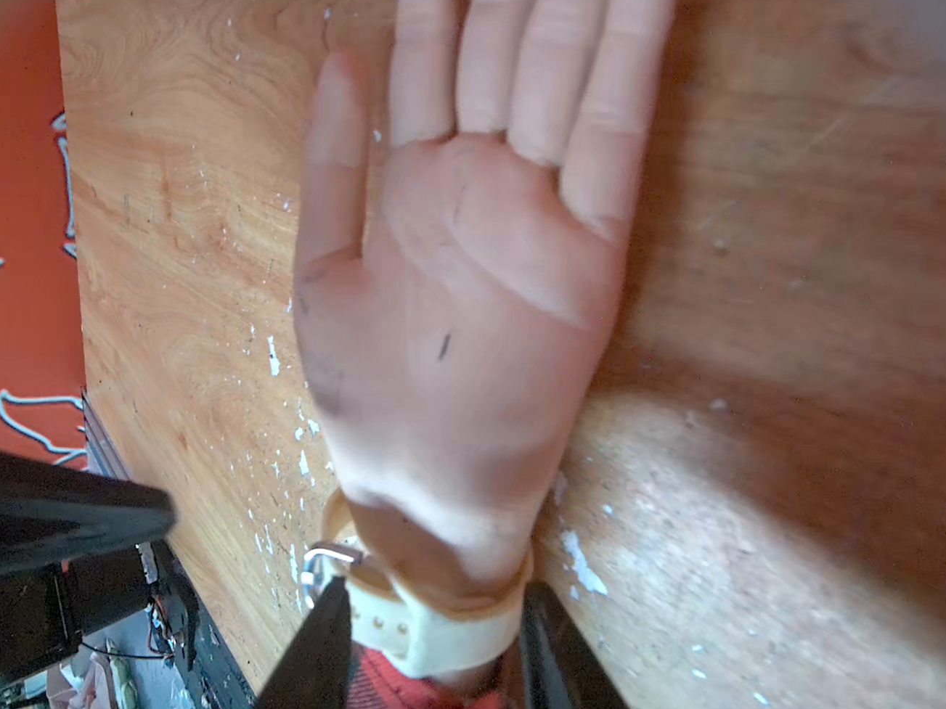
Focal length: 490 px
Operator: Relative to the gripper, where exactly is the cream strap: left/right, above/below, ahead/behind? [cm]
Robot: left: 0, down: 2 and forward: 1
